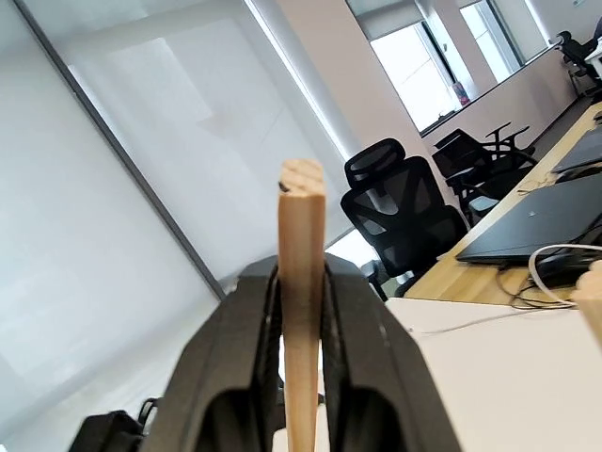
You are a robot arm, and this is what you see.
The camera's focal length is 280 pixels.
**Question:** What's the distance from my viewpoint to the spot at pixel <579, 186>?
**Answer:** about 66.6 cm

**Question:** Work out whether the spot at pixel <99, 211> or the spot at pixel <282, 289> is the more distant one.
**Answer:** the spot at pixel <99, 211>

**Question:** Compute the depth difference, the spot at pixel <27, 125> minus the spot at pixel <465, 324>.
**Answer:** about 75.7 cm

**Question:** Compare the spot at pixel <138, 255> with the spot at pixel <295, 180>: which one is closer to the camera?
**Answer:** the spot at pixel <295, 180>

